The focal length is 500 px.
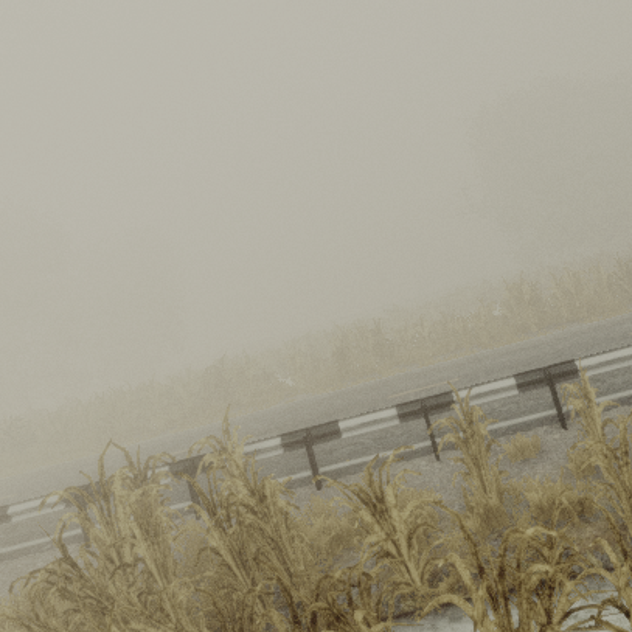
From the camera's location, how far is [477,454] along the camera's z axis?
572cm

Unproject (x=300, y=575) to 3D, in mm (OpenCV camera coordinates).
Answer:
(-101, 2603, 5538)

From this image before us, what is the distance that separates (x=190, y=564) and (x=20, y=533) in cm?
606

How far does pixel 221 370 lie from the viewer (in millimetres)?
20735

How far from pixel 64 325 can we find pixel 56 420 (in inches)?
991

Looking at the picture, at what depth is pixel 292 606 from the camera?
4072mm

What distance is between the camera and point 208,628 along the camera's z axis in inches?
223

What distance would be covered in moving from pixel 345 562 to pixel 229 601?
1.27m

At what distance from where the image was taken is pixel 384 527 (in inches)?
185

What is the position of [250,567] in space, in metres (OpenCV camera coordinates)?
(-0.58, 2.41, 5.36)

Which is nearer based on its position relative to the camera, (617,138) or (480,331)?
(480,331)

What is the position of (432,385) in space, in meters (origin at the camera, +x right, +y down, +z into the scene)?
(2.87, 1.61, 11.99)

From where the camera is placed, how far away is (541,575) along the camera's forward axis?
11.8ft

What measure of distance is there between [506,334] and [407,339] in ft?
14.0

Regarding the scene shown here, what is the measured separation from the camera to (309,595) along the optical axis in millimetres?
5374

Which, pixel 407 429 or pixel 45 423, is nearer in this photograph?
pixel 407 429

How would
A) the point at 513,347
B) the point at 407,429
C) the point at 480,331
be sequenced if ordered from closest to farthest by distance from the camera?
the point at 407,429
the point at 513,347
the point at 480,331

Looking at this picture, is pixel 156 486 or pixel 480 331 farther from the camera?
pixel 480 331

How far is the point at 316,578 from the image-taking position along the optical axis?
536cm

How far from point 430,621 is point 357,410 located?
22.8 ft

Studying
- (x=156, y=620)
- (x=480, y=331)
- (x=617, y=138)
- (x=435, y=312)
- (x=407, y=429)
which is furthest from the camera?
(x=617, y=138)
